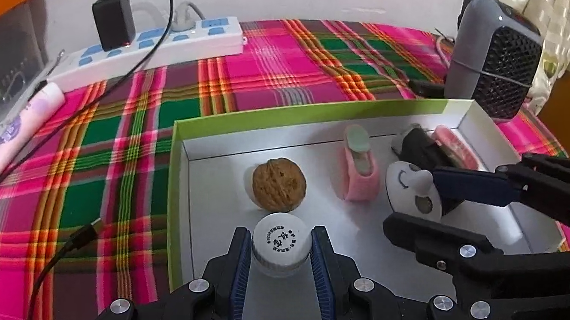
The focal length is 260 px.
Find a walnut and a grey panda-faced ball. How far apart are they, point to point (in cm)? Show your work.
Walnut: pixel (279, 184), depth ≈ 13.5 cm
Grey panda-faced ball: pixel (411, 187), depth ≈ 12.1 cm
Gap across the image ≈ 6.7 cm
Depth gap = 13.5 − 12.1 = 1.4 cm
Distance = √(gap across the image² + depth gap²) = √(6.7² + 1.4²) = 6.8 cm
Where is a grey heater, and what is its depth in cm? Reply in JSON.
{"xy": [495, 57], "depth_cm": 16.2}
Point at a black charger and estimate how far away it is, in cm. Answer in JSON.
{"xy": [113, 22], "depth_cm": 21.9}
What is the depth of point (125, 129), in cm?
19.2
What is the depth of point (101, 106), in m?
0.214
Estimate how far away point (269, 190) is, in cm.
13.5
